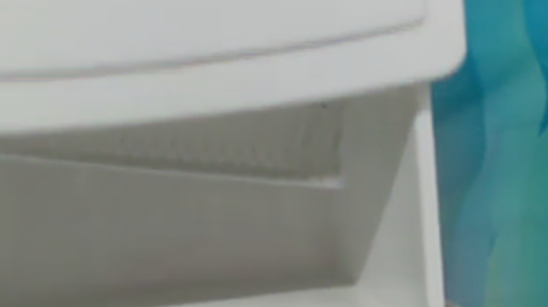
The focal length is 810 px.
Q1. Distance of the point at 445,176 from the lens?
A1. 16.4 inches

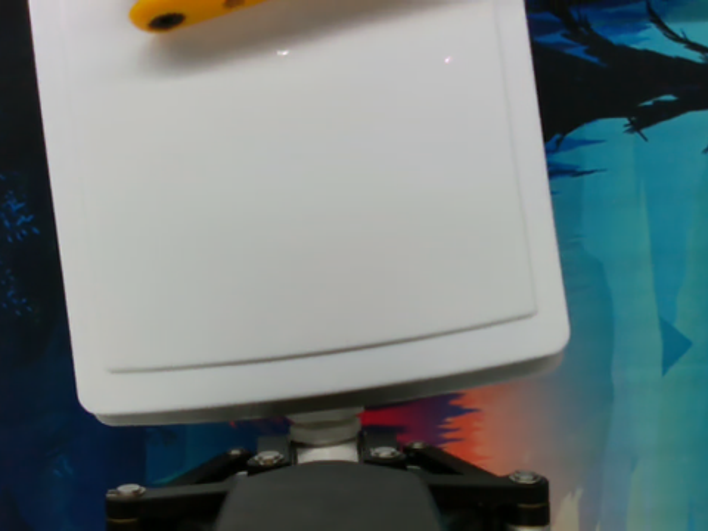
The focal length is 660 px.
Q2. Distance of the point at 120,382 from the lens?
A2. 8.8 inches

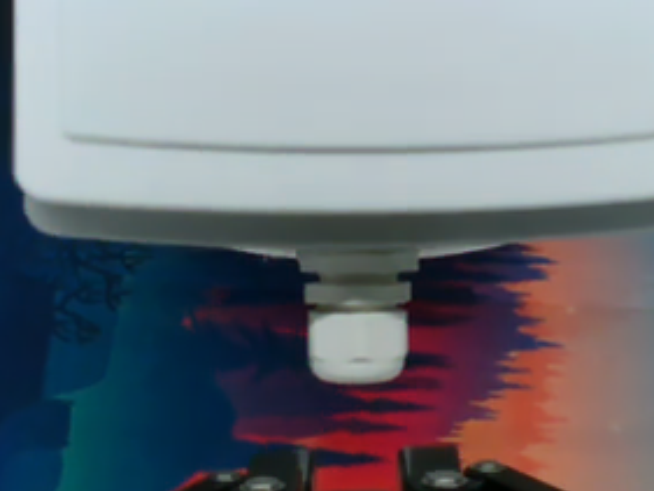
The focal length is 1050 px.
Q3. Distance of the point at 464,187 from the lens?
A3. 9.5 inches

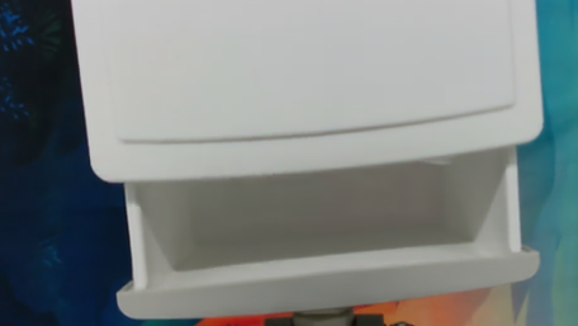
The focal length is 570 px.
Q4. Distance of the point at 313,84 from the lens?
A4. 7.8 inches

